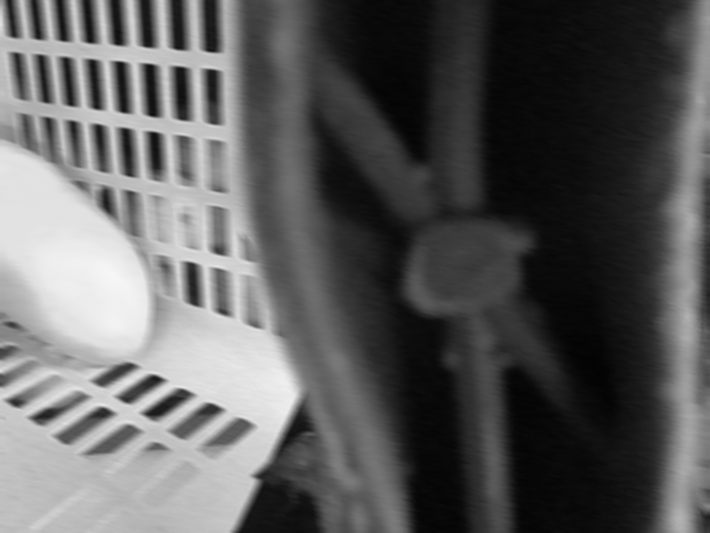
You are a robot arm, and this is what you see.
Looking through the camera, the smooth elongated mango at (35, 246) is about 0.280 meters away.
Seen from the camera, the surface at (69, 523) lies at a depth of 0.231 meters.
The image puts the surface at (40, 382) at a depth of 0.287 meters.
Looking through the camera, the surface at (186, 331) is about 0.306 meters away.
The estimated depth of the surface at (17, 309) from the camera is 0.286 meters.
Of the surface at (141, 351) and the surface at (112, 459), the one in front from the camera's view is the surface at (112, 459).
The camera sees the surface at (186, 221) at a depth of 0.295 meters.
